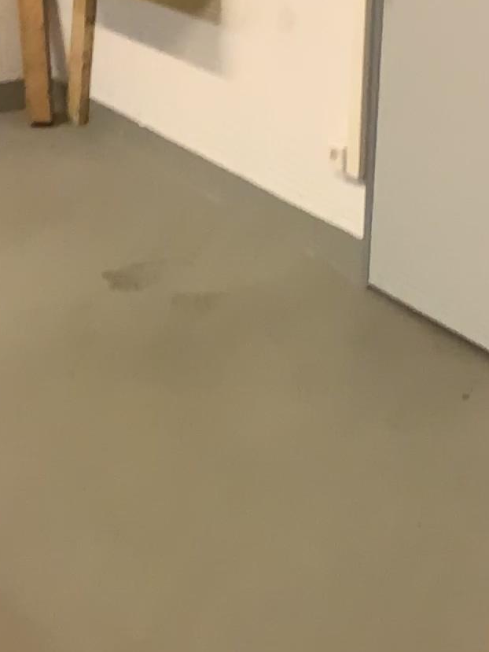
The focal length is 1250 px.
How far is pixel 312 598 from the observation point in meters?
2.26

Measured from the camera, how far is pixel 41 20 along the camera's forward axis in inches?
184

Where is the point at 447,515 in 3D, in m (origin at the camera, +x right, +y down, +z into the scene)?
(0.41, 0.38, 2.50)

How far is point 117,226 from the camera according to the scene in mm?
3927

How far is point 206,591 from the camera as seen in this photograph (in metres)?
2.28

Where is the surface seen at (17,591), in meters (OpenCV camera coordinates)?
(-0.42, 0.49, 2.29)

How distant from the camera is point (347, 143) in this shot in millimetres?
3382

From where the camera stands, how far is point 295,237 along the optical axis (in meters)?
3.80

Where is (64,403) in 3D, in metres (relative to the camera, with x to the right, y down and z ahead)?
(-0.42, 0.18, 2.93)

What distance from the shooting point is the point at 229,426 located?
9.26 feet

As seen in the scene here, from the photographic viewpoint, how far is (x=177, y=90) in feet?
13.6

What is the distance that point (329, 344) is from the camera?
126 inches
